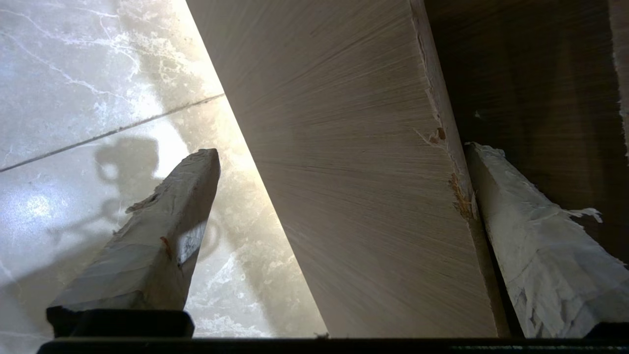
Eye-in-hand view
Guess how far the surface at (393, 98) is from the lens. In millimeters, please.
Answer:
116
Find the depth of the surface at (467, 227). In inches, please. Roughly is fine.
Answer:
4
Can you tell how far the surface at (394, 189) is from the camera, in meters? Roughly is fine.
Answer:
0.14
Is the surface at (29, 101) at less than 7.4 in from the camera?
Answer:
no
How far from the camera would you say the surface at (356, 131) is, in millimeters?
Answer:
143
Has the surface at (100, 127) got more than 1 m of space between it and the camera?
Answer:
no
